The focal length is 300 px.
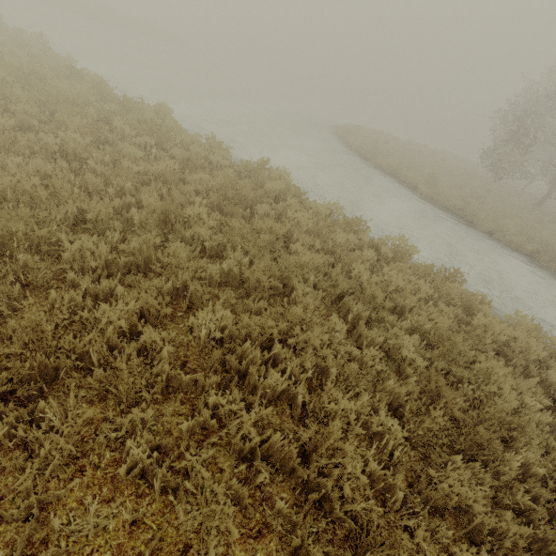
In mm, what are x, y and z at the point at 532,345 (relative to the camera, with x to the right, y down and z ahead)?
(4626, 1214, 5482)

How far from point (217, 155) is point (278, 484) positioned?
741 cm

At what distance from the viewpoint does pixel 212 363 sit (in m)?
3.52

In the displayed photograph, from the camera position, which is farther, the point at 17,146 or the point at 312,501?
the point at 17,146

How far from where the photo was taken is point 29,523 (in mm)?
2184

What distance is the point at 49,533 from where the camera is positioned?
7.15 ft

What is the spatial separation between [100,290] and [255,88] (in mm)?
32612

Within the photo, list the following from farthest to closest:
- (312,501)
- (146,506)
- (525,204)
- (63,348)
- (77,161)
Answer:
(525,204) → (77,161) → (63,348) → (312,501) → (146,506)

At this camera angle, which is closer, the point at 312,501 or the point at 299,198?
the point at 312,501

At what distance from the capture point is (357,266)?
5.74 m

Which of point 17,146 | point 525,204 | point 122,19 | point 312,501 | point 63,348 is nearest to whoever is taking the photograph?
point 312,501

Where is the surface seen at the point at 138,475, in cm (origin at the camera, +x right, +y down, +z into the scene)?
(-117, 165, 254)

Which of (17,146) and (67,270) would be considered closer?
(67,270)

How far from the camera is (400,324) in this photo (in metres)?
5.17

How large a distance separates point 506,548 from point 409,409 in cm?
149

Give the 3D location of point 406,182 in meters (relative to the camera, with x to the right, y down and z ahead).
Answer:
(6.78, -5.05, 15.82)

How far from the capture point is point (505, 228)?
43.9 feet

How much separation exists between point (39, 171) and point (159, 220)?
2.10 m

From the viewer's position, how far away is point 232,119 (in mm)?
15665

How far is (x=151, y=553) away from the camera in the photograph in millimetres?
2272

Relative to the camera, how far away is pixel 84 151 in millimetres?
6035
